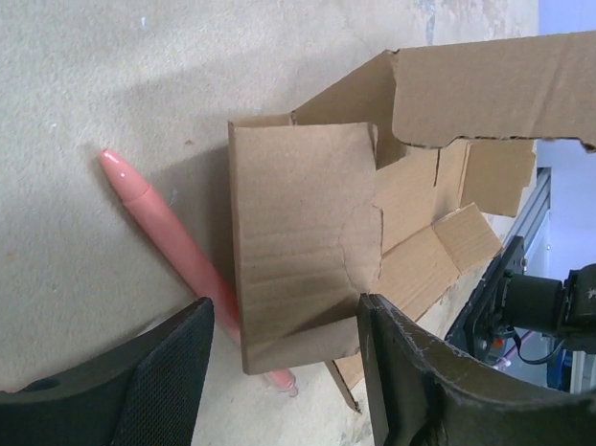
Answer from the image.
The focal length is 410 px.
> If the image were rotated 180 degrees, which side would the pen near (x=142, y=200) be on, right or left?
right
> Which side of the pen near (x=142, y=200) is its near side to the gripper, left or right, as the camera sees it?
right
